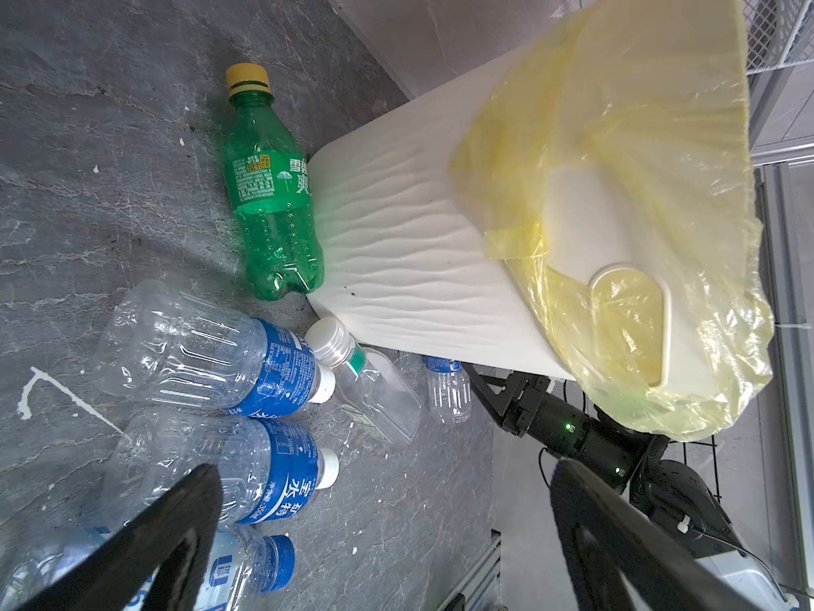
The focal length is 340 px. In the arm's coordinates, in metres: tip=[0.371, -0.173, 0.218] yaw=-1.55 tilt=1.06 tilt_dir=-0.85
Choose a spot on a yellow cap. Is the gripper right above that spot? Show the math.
Yellow cap: pixel (244, 75)
Spot straight below the gripper: (119, 405)
Gap right in the image ≈ 0.043 m
Gap up in the image ≈ 0.215 m
Image right, in the arm's axes = (cos(yaw), sin(yaw)) = (cos(-1.55), sin(-1.55)) = (0.021, -1.000)
Image up, in the arm's axes = (-sin(yaw), cos(yaw)) = (1.000, 0.021)
Move = gap right × image right + gap up × image up = 0.043 × (0.021, -1.000) + 0.215 × (1.000, 0.021) = (0.216, -0.038) m
Goal = tip + move = (0.371, -0.173) + (0.216, -0.038) = (0.587, -0.211) m
Distance to move = √(0.216² + (-0.038)²) = 0.219 m
Lined up (within 0.02 m)? 0.219 ≥ 0.02, so no
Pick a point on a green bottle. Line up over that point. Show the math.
Green bottle: pixel (264, 164)
Spot straight below the gripper: (119, 405)
Gap right in the image ≈ 0.053 m
Gap up in the image ≈ 0.151 m
Image right, in the arm's axes = (cos(yaw), sin(yaw)) = (cos(-1.55), sin(-1.55)) = (0.021, -1.000)
Image up, in the arm's axes = (-sin(yaw), cos(yaw)) = (1.000, 0.021)
Move = gap right × image right + gap up × image up = 0.053 × (0.021, -1.000) + 0.151 × (1.000, 0.021) = (0.152, -0.050) m
Goal = tip + move = (0.371, -0.173) + (0.152, -0.050) = (0.523, -0.223) m
Distance to move = √(0.152² + (-0.050)²) = 0.160 m
Lined up before the move (within 0.02 m)? 0.160 ≥ 0.02, so no
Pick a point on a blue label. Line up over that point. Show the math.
Blue label: pixel (292, 480)
Spot straight below the gripper: (119, 405)
Gap right in the image ≈ 0.086 m
Gap up in the image ≈ -0.054 m
Image right, in the arm's axes = (cos(yaw), sin(yaw)) = (cos(-1.55), sin(-1.55)) = (0.021, -1.000)
Image up, in the arm's axes = (-sin(yaw), cos(yaw)) = (1.000, 0.021)
Move = gap right × image right + gap up × image up = 0.086 × (0.021, -1.000) + (-0.054) × (1.000, 0.021) = (-0.052, -0.087) m
Goal = tip + move = (0.371, -0.173) + (-0.052, -0.087) = (0.319, -0.260) m
Distance to move = √((-0.052)² + (-0.087)²) = 0.101 m
Lined up before the move (within 0.02 m)? 0.101 ≥ 0.02, so no
